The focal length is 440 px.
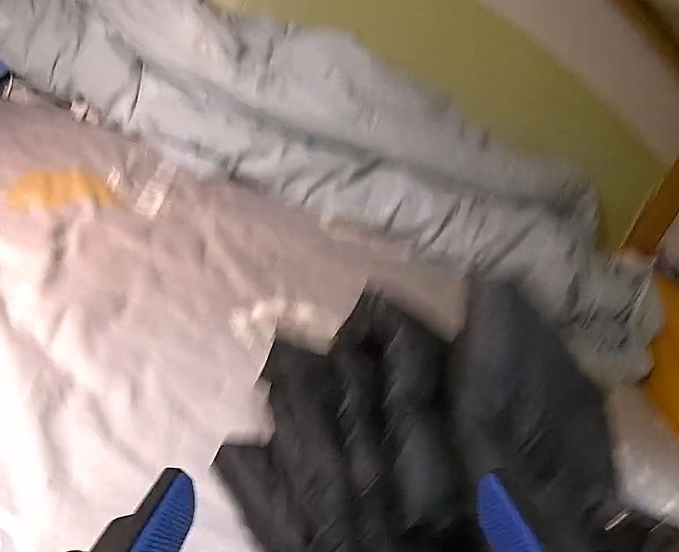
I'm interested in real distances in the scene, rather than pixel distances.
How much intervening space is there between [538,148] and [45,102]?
1.146 meters

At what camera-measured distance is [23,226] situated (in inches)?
12.11

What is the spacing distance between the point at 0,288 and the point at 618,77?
1.423m

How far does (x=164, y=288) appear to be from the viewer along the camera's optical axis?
34.3 centimetres

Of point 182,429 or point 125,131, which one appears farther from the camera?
point 125,131

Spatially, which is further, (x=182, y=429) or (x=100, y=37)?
(x=100, y=37)

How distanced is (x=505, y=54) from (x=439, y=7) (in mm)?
206

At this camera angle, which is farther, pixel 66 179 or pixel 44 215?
pixel 66 179

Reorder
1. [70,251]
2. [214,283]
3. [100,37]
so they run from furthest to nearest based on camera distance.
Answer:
1. [100,37]
2. [214,283]
3. [70,251]

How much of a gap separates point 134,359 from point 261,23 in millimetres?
627

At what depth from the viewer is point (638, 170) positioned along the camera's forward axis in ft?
3.777

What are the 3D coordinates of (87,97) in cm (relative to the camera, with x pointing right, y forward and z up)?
(-38.6, 56.7, 29.9)

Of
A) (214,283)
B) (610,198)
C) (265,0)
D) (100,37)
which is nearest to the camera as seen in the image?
(214,283)

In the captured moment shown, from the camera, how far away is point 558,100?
102.7cm

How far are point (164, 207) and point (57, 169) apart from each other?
0.145 meters

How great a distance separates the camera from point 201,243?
441 mm

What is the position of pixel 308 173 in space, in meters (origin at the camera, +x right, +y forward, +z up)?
(-0.045, 0.645, 0.155)

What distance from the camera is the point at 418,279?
628mm

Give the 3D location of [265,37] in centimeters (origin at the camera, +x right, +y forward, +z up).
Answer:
(-11.9, 64.2, 40.1)

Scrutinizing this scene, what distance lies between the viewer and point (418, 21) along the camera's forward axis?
906 mm

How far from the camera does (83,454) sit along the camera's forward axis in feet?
0.582

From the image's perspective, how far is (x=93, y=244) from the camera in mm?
340

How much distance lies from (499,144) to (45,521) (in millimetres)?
874
